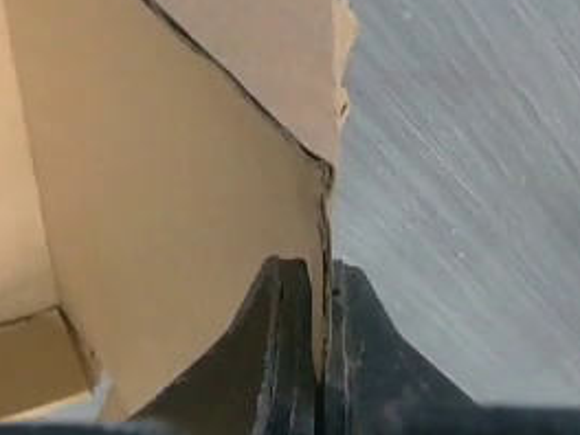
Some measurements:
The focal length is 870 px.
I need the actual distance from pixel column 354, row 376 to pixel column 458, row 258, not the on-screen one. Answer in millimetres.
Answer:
Approximately 475 millimetres.
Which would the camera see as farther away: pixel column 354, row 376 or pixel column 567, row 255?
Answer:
Pixel column 567, row 255.
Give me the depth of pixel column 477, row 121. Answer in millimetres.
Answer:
Approximately 514 millimetres.
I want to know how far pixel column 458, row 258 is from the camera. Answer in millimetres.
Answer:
Approximately 558 millimetres.
